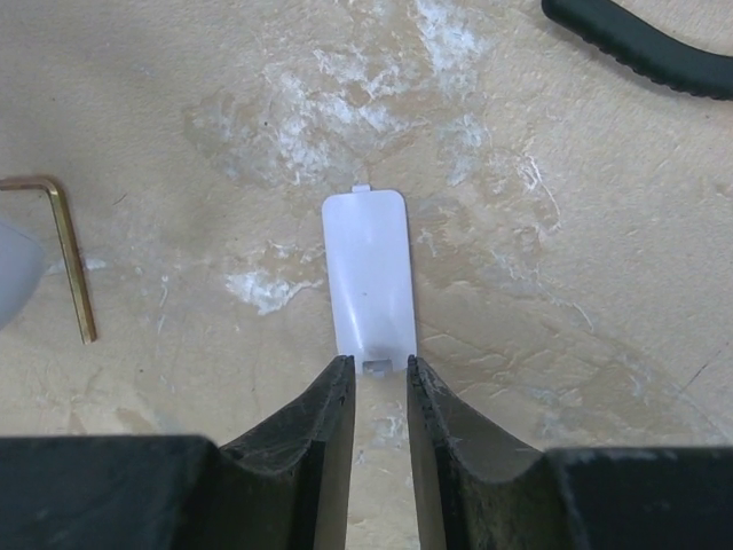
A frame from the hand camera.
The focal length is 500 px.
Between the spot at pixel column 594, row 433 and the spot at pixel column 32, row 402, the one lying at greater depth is the spot at pixel column 32, row 402.
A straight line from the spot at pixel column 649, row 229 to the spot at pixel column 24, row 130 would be 21.2 cm long.
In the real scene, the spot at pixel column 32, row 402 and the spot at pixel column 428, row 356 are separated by 16.0 cm, point to point.
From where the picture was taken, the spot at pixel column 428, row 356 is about 17.5 cm away.
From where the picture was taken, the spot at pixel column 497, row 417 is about 17.7 cm away.
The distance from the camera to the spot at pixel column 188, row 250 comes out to 17.8 cm.
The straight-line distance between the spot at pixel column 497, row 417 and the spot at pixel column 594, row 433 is 3.5 cm.
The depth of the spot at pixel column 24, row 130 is 17.5 cm.
